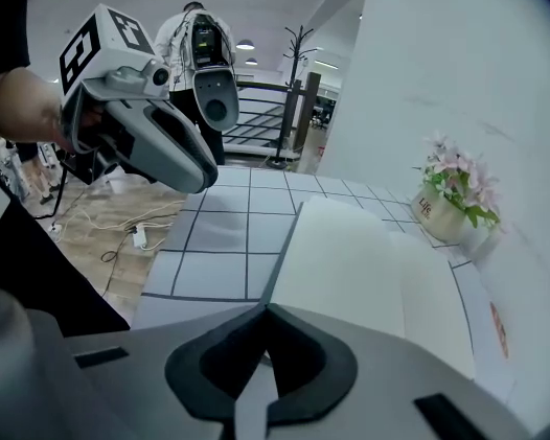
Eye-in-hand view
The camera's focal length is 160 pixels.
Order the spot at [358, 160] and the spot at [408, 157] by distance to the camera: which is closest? the spot at [408, 157]
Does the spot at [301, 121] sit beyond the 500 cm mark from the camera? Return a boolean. false
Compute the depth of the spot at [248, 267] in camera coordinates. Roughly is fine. 16 cm
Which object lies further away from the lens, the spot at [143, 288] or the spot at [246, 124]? the spot at [246, 124]
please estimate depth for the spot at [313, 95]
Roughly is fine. 189 cm
